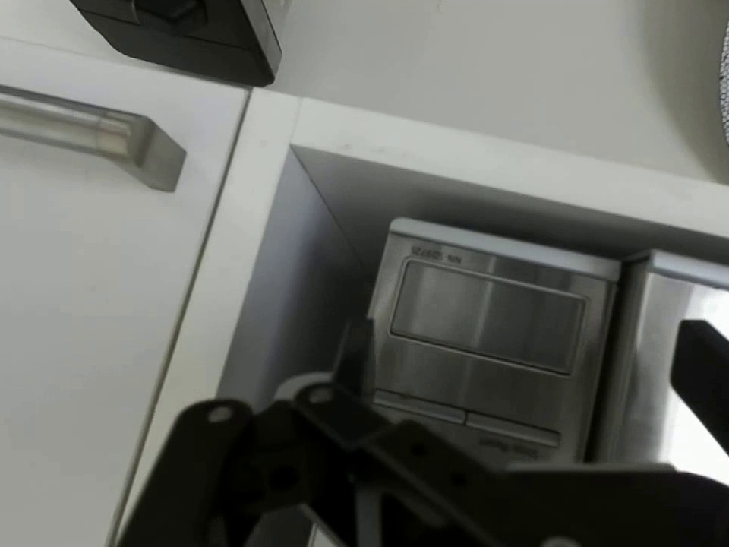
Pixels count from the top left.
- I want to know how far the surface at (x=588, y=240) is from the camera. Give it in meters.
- It's roughly 0.218 meters from the lens.
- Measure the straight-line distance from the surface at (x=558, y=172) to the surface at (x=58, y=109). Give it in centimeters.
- That's roughly 16.5 centimeters.
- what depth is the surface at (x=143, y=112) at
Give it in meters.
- The surface at (x=143, y=112) sits about 0.215 meters away.
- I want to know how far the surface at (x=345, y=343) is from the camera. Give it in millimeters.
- Its depth is about 142 millimeters.
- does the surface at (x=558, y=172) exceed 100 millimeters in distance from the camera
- Yes
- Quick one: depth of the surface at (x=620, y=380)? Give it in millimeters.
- 190 millimeters, roughly.
